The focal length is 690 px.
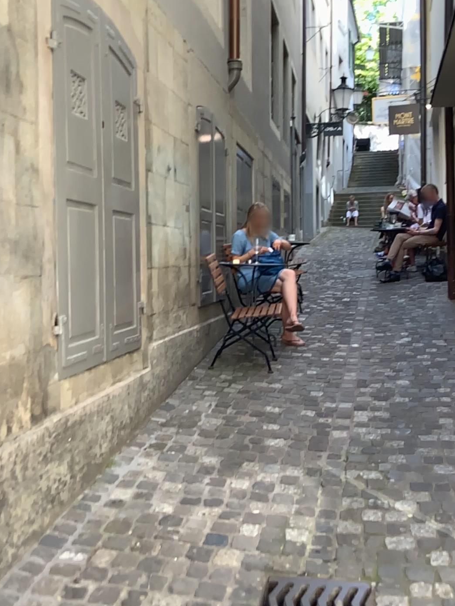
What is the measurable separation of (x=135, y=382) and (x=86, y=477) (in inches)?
29.1

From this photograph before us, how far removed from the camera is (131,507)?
9.81ft

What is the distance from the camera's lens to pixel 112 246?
3.51 m

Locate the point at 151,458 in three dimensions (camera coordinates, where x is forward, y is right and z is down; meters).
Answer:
(3.52, -0.38, 0.78)

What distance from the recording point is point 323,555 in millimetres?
2631

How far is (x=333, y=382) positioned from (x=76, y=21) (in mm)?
2917

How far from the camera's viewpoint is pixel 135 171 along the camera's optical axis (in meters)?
3.83

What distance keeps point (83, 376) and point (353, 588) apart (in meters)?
1.48

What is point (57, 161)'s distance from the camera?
2892 millimetres

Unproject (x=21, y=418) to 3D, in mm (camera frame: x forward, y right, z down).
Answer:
(2577, -764, 429)

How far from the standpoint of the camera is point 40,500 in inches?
107

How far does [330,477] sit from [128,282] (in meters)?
1.47

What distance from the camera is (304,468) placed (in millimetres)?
3429

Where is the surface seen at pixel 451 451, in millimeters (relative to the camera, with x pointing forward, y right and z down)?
(3534, 1132, 750)

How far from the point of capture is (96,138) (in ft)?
10.8

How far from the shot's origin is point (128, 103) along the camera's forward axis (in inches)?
147
